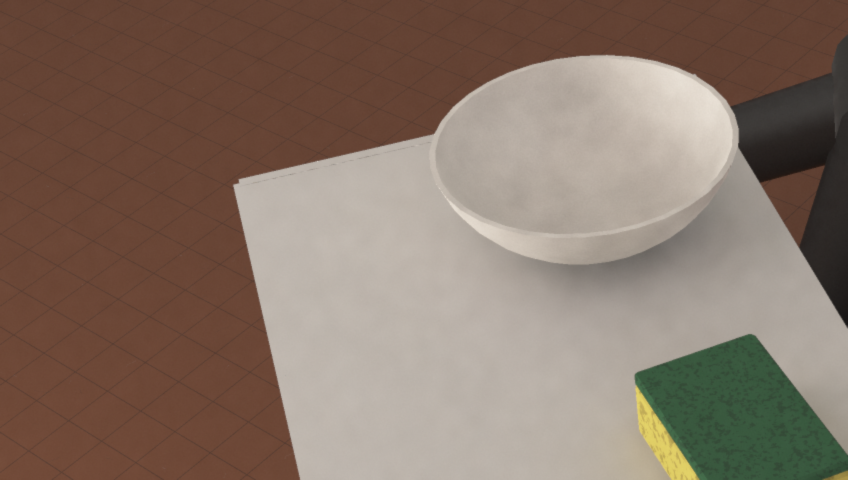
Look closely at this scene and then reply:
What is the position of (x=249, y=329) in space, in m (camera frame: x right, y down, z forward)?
(-0.173, 0.089, 1.946)

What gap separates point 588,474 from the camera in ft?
2.836

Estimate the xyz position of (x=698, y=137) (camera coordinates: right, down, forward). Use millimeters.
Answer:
(141, -53, 1006)

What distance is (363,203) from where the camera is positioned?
104.3 cm

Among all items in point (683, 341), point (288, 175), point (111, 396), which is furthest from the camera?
point (111, 396)

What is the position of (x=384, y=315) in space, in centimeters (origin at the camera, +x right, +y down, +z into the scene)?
(-2.0, 3.7, 96.8)

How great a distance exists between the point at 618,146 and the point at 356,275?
0.519ft

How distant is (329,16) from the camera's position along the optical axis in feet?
7.850

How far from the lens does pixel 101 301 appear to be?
6.603 ft

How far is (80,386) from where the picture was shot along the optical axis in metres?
1.912

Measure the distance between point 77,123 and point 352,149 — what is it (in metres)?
0.346

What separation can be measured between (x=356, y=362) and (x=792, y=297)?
21.1cm

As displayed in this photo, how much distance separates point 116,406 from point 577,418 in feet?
3.469

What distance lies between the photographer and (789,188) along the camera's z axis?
2.009 m

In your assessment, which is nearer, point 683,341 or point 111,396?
point 683,341

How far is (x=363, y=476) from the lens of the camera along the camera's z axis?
88.2cm

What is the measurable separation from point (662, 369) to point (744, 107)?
0.728 metres

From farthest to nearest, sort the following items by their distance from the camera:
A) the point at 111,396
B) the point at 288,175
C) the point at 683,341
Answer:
the point at 111,396, the point at 288,175, the point at 683,341

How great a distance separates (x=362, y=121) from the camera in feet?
7.237

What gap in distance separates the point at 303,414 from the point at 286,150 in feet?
4.193

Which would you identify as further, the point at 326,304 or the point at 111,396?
the point at 111,396

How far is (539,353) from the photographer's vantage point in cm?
93.1

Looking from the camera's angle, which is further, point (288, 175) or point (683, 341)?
point (288, 175)
